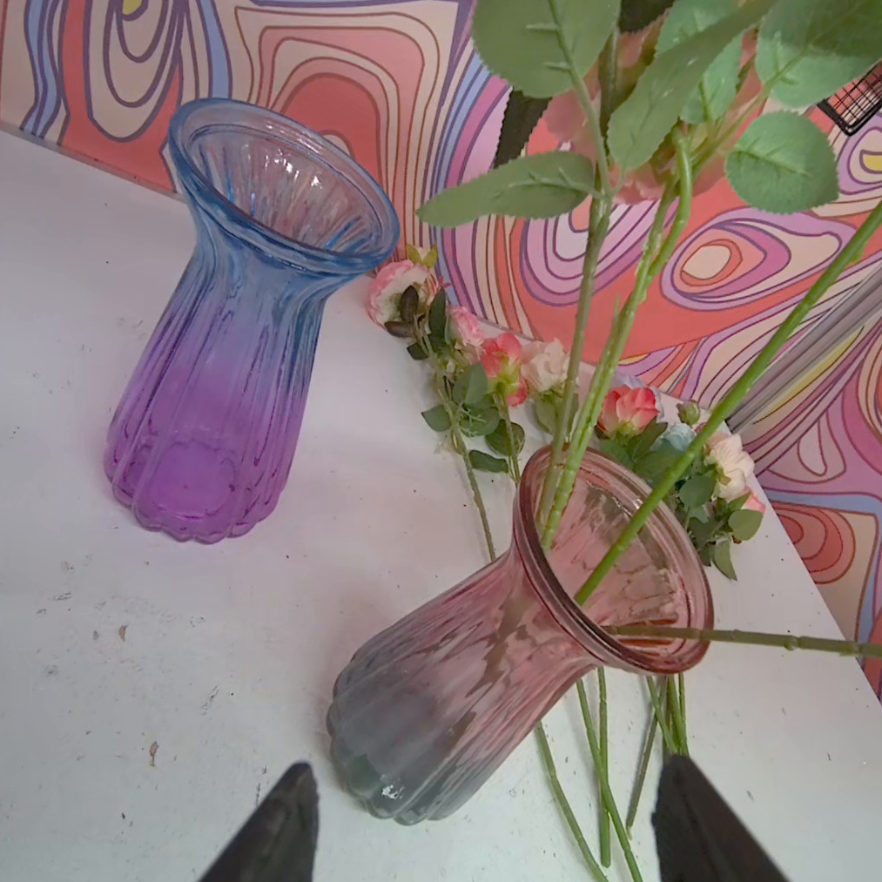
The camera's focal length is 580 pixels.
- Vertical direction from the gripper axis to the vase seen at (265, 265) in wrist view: up
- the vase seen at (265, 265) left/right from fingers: 3.4 inches to the left
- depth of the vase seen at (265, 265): 9.4 inches
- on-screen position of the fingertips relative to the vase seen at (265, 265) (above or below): below
